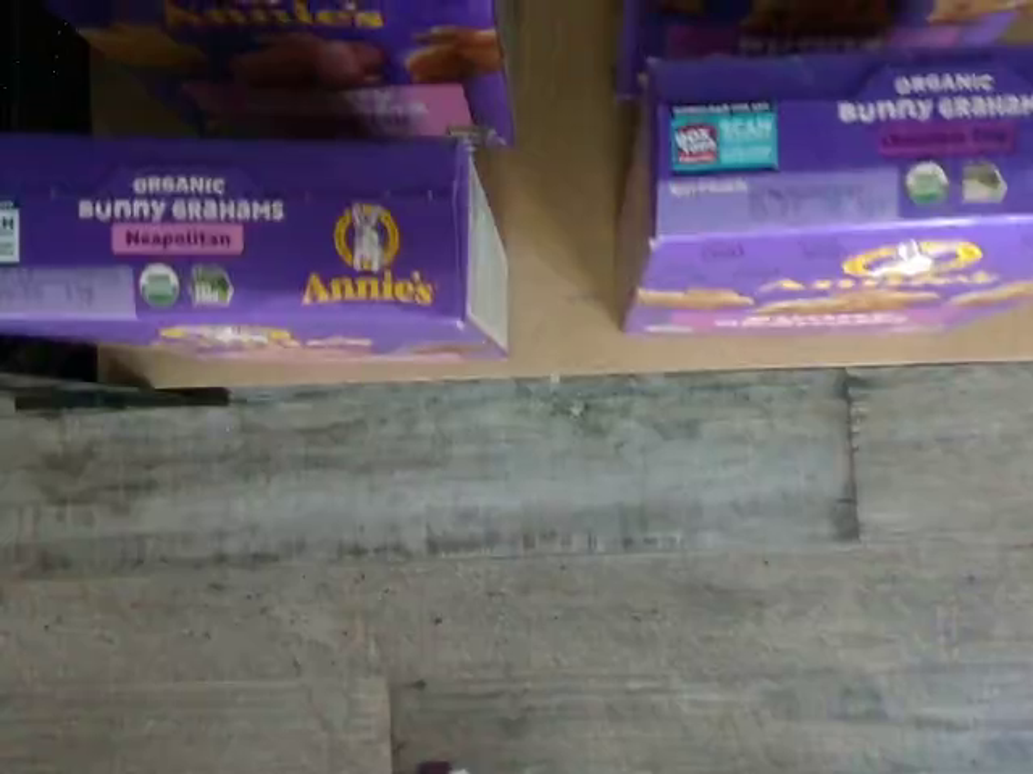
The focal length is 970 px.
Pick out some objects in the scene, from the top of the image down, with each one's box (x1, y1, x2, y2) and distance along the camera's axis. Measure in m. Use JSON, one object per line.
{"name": "purple cracker box", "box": [48, 0, 515, 144], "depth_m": 0.339}
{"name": "brown cardboard sheet", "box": [95, 0, 1033, 387], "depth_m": 0.434}
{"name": "purple cracker box", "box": [623, 47, 1033, 334], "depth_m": 0.229}
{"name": "purple cracker box", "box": [0, 135, 507, 361], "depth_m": 0.234}

